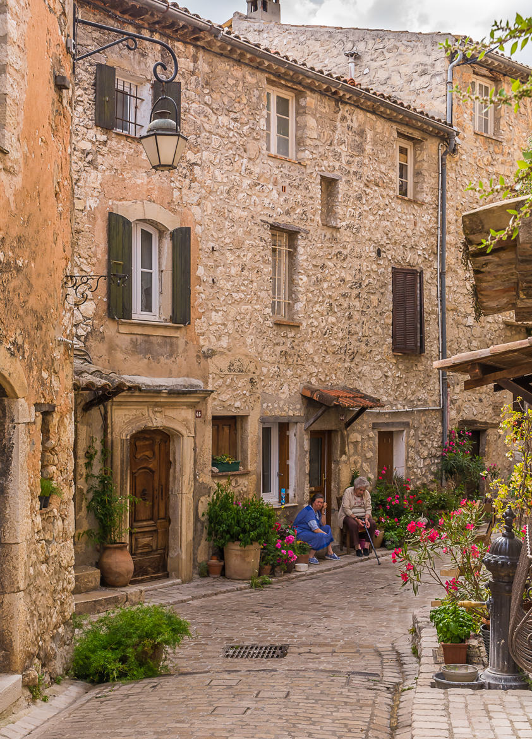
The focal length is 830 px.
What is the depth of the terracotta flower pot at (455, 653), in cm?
646.9
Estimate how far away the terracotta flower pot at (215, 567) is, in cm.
1207.8
